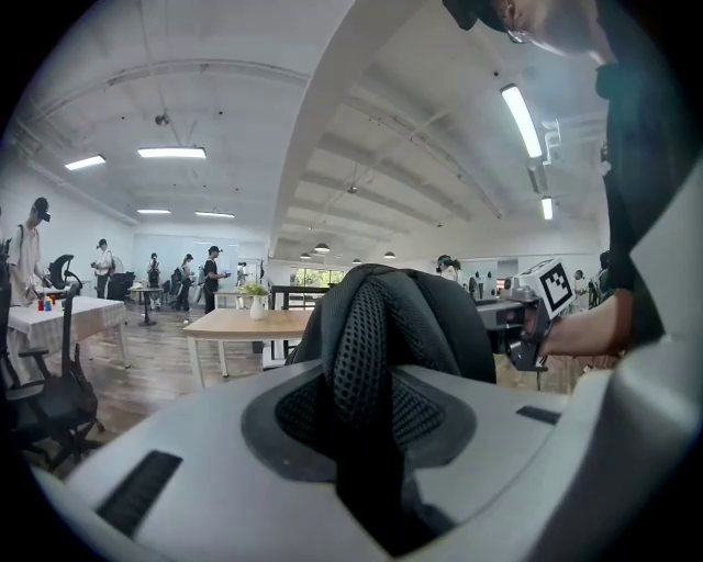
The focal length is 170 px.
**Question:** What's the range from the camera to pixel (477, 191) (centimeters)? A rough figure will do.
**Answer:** 316 cm

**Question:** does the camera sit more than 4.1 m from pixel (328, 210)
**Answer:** Yes

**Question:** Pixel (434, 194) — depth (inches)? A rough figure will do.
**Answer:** 161 in

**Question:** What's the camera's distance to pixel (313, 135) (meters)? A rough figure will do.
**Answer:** 0.98 m

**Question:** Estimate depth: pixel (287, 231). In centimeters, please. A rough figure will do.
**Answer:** 667 cm

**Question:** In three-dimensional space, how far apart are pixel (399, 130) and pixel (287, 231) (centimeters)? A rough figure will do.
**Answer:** 591 cm

